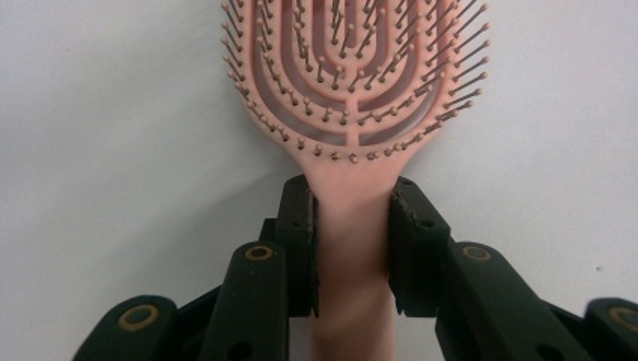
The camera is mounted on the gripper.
From the viewpoint of this photo, the pink hairbrush at pixel 354,113 is 3.1 in away.
Of the two, the point at 91,253 and the point at 458,342, the farther is the point at 91,253.
In this image, the depth of the point at 423,89 is roughly 3.2 in.
The vector from the point at 423,89 to the pink hairbrush at pixel 354,113 has a length of 0.7 in.
The distance separating the point at 598,29 and the point at 354,142 is roughly 4.3 in.
The estimated distance from the point at 441,221 to the point at 50,104 is 5.5 in.
Looking through the camera, the point at 441,221 is about 2.9 in away.
The z-distance from the camera to the point at 598,29 is 4.6 in.
